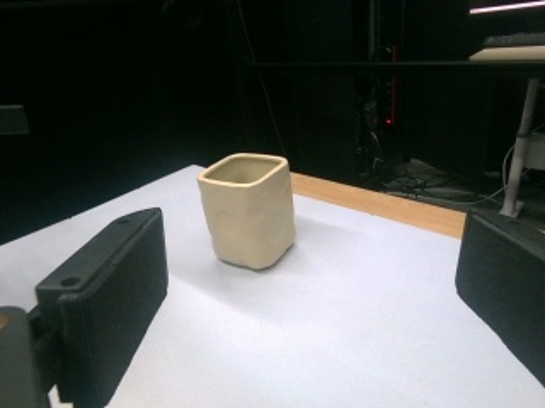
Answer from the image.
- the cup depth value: 37 cm
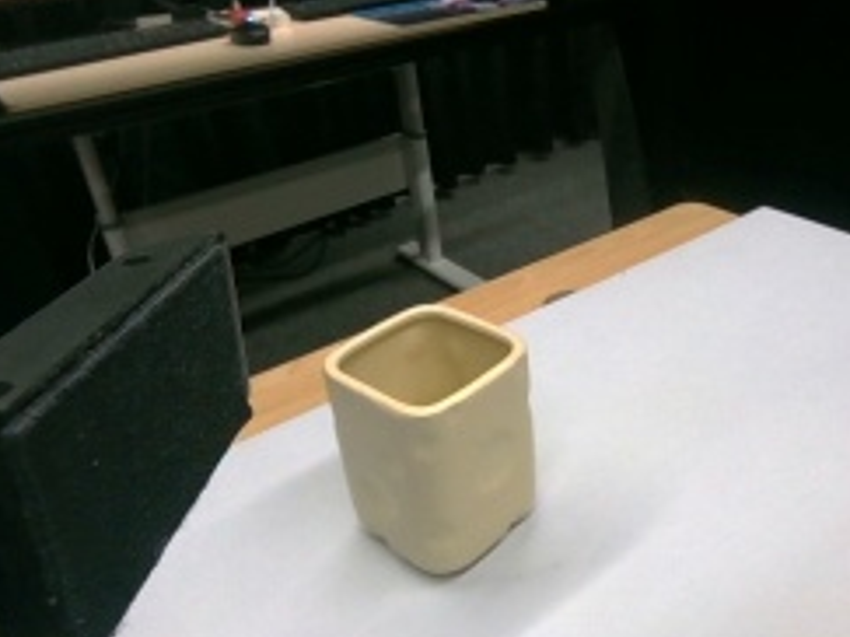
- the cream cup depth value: 34 cm
